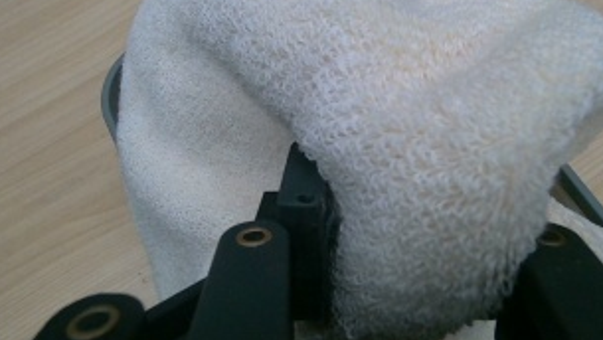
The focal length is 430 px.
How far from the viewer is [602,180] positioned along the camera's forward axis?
0.287 meters

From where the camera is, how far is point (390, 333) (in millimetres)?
79

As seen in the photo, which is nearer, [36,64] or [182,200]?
[182,200]

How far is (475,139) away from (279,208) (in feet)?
0.118

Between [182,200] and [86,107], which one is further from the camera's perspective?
[86,107]

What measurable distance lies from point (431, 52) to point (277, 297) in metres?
0.052

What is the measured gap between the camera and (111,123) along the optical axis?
9.63 inches

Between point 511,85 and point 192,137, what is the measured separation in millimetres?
99

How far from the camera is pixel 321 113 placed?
8.3 centimetres

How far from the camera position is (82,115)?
352 millimetres

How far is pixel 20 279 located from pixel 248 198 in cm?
27.9

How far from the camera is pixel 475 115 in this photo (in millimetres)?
70

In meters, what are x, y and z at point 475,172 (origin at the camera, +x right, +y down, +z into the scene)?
(0.028, 0.000, 0.067)

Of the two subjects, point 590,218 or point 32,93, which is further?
point 32,93

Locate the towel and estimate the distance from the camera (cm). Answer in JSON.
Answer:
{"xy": [408, 105], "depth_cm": 7.5}

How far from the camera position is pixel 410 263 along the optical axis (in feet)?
0.236

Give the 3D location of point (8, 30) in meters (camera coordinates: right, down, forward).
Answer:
(-0.254, -0.122, 0.383)

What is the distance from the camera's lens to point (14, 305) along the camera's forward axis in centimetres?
32.0
